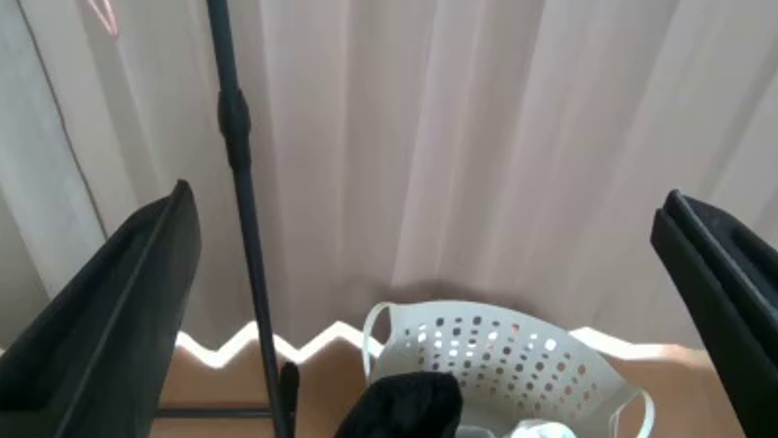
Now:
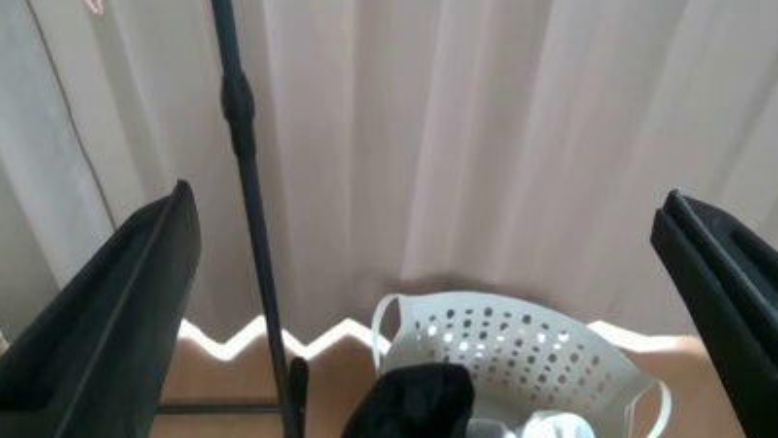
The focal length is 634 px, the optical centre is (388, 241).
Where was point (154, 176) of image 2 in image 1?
[148, 183]
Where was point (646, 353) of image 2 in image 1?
[632, 361]
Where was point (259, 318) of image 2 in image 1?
[251, 324]
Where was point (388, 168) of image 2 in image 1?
[380, 178]
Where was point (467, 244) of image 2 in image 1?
[457, 249]
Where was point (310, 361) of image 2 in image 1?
[301, 365]
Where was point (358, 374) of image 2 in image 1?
[349, 379]
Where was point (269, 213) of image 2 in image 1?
[262, 220]
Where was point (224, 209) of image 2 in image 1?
[217, 215]
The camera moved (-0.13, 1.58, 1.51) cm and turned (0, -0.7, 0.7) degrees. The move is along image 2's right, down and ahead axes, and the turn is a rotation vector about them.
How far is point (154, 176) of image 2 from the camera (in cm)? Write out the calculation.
Same point in image 1: (148, 183)
Lens distortion: small
Without the rotation = (148, 183) rotated by (0, 0.7, -0.7) degrees = (156, 186)
Shift in y = 186 - 176 = 10 px
Pixels from centre = 186 - 241 = -55 px
Depth = (focal length * move down - pixels from centre * move ahead) / shift = (634 * 1.58 - (-55) * 1.51) / 10 = (1001.72 - (-83.05)) / 10 = 1084.77 / 10 = 108.5 cm
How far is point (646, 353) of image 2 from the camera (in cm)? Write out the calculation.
Same point in image 1: (632, 361)
Lens distortion: small
Without the rotation = (632, 361) rotated by (0, 0.7, -0.7) degrees = (642, 359)
Shift in y = 359 - 353 = 6 px, too small to triangulate
Depth ~ 150.0 cm
